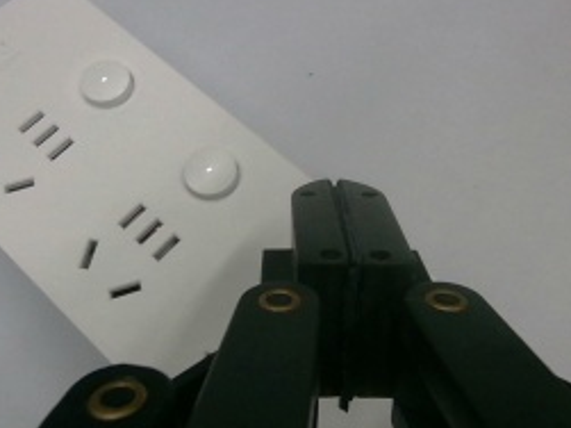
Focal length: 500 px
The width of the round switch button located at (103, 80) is 15 mm.
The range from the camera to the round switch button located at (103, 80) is 138 mm.
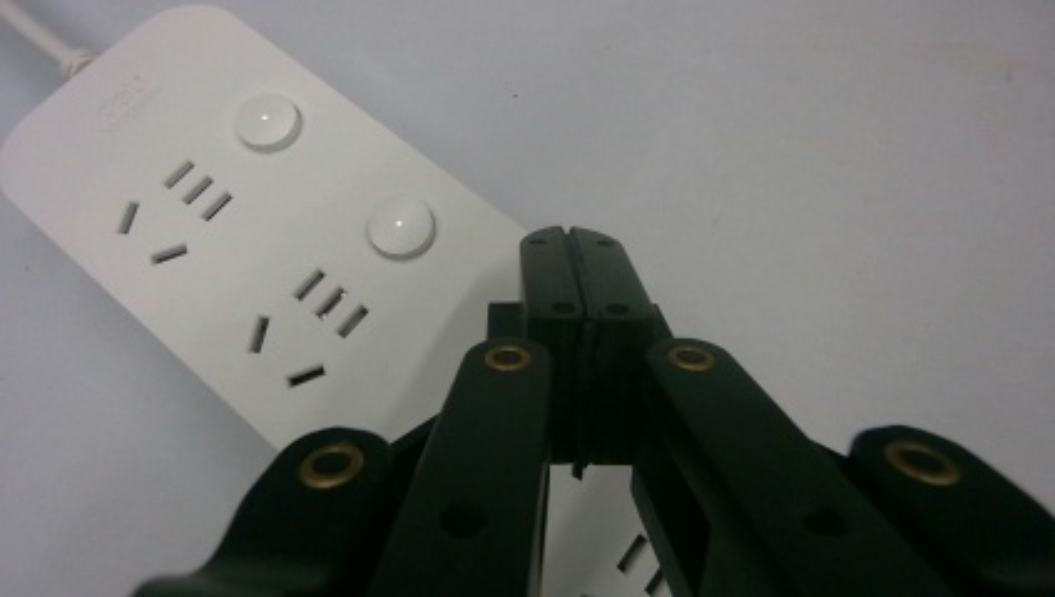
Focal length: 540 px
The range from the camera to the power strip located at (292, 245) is 118 mm.
